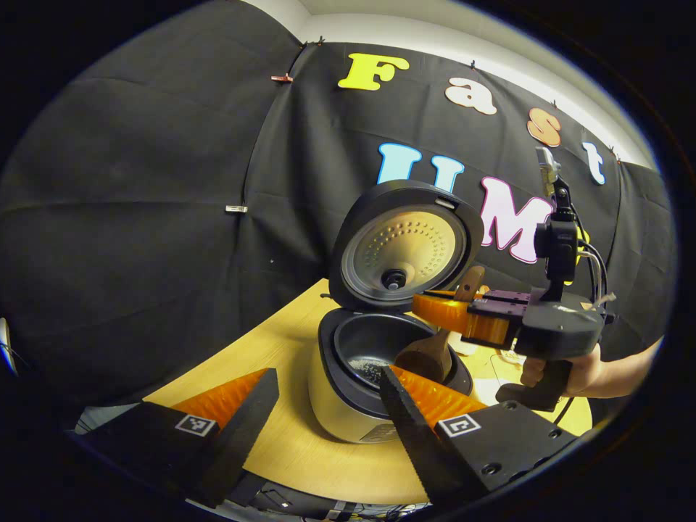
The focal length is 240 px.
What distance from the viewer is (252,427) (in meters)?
0.078

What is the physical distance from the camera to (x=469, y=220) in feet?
0.992

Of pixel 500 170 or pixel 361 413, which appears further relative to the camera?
pixel 500 170

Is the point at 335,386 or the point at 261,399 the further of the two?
the point at 335,386

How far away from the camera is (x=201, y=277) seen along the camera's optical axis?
0.755m

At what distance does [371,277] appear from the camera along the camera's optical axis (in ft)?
1.245

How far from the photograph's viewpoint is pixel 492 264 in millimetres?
785

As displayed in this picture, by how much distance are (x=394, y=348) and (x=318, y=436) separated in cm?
23.0

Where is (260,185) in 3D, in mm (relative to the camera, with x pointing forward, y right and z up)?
(861, -354, 354)

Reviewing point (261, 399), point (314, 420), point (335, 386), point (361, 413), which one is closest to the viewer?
point (261, 399)

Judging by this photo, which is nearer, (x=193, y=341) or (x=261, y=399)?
(x=261, y=399)

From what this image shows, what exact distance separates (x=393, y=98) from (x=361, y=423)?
113.1 cm

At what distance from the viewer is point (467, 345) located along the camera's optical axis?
1.846 ft

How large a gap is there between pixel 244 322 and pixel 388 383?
1019 mm

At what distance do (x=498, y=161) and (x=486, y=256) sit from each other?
1.445ft

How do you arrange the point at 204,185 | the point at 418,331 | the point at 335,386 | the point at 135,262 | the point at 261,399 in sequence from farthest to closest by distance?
the point at 204,185, the point at 135,262, the point at 418,331, the point at 335,386, the point at 261,399

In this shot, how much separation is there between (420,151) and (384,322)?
0.740 m

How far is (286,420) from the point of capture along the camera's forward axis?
0.874 feet

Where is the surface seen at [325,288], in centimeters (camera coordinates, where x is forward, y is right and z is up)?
(81.7, -7.8, -11.0)

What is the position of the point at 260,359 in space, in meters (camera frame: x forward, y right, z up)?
(0.388, -0.166, -0.216)

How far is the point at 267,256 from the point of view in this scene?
935mm

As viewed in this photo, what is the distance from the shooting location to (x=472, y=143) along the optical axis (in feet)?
2.341

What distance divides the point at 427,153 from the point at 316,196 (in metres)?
0.476
